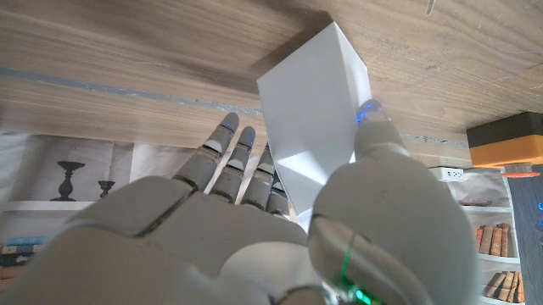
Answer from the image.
[INFO] range to pixel column 177, row 140: 41.7cm
[INFO] straight-line distance pixel column 118, row 179 to pixel column 349, row 40: 52.2cm
[INFO] pixel column 118, row 179 depth estimate: 43.5cm
[INFO] pixel column 166, row 152 or pixel column 479, row 53 farther away: pixel column 166, row 152
[INFO] farther of pixel column 349, row 40 and pixel column 57, row 207: pixel column 57, row 207
